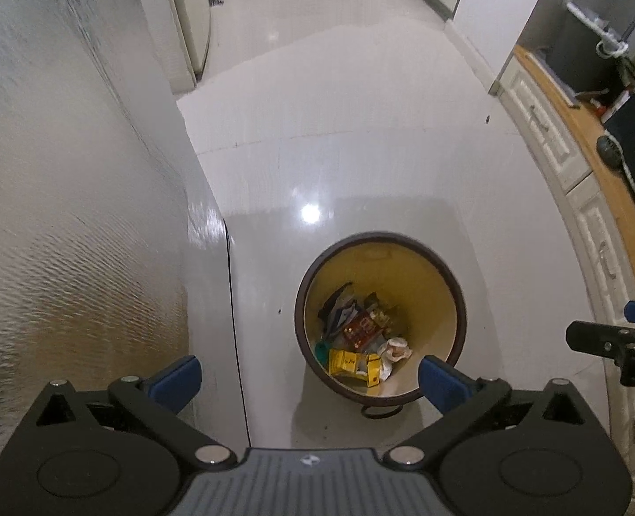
Query: Locate a textured grey panel and estimate the distance from the camera (metres). It may not be in the frame, in which case answer 'missing'.
Result: [68, 181], 0.139 m
Query: How far from the camera would you say pixel [197, 44] is?
Result: ~0.884 m
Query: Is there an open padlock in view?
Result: No
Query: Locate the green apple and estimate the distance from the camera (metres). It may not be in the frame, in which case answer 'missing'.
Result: missing
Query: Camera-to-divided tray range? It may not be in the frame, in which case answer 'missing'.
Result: missing
Query: How far does the camera sit from pixel [187, 183]?
Result: ~0.402 m
